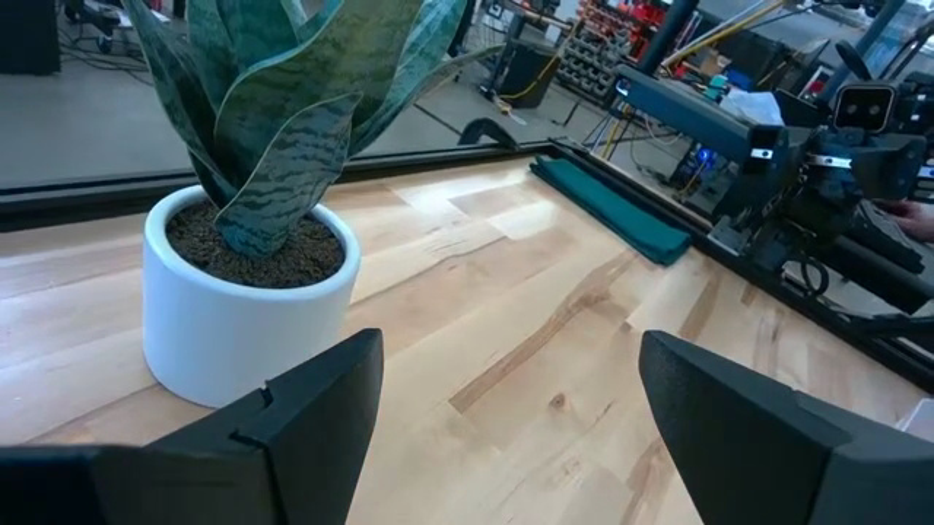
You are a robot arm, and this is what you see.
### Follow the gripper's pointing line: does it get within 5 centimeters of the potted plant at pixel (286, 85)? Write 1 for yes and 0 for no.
0

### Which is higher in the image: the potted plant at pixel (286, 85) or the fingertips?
the potted plant at pixel (286, 85)

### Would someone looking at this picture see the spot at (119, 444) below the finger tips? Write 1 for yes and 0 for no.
1

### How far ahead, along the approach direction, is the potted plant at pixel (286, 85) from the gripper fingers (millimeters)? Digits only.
80

